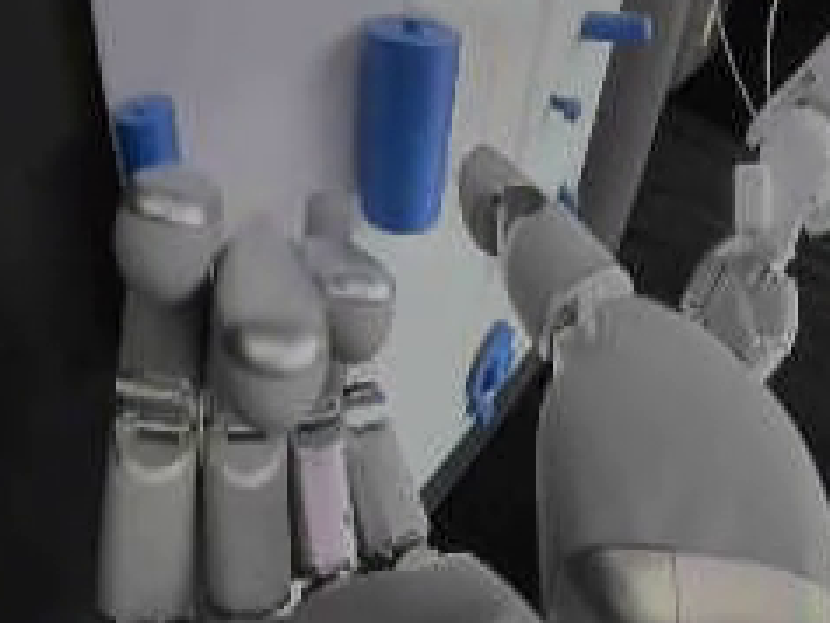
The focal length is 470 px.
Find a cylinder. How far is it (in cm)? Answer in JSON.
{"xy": [407, 71], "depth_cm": 13.8}
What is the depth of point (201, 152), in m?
0.120
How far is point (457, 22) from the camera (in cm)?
18.8
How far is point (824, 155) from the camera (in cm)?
32.1
